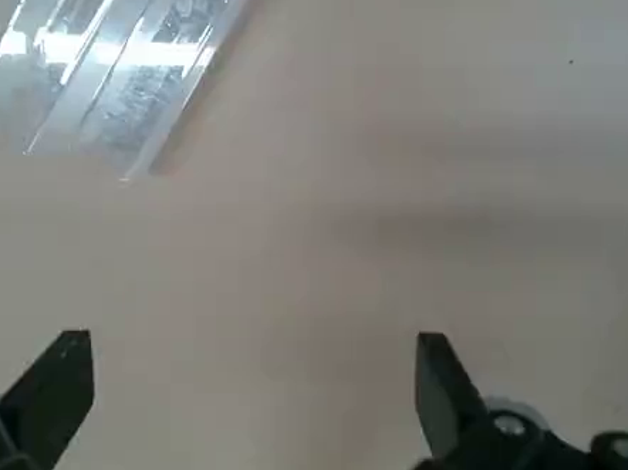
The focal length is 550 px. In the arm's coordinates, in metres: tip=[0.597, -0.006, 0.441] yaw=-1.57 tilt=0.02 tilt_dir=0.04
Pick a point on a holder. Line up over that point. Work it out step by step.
Holder: pixel (58, 63)
Spot straight below the gripper: (286, 167)
Gap right in the picture ≈ -0.188 m
Gap up in the picture ≈ 0.103 m
Picture right, in the arm's axes = (cos(yaw), sin(yaw)) = (cos(-1.57), sin(-1.57)) = (0.001, -1.000)
Picture up, in the arm's axes = (-sin(yaw), cos(yaw)) = (1.000, 0.001)
Move = gap right × picture right + gap up × picture up = -0.188 × (0.001, -1.000) + 0.103 × (1.000, 0.001) = (0.103, 0.188) m
Target = tip + move = (0.597, -0.006) + (0.103, 0.188) = (0.700, 0.182) m
Distance to move = √(0.103² + 0.188²) = 0.214 m
Lined up before moving (within 0.02 m)? 0.214 ≥ 0.02, so no
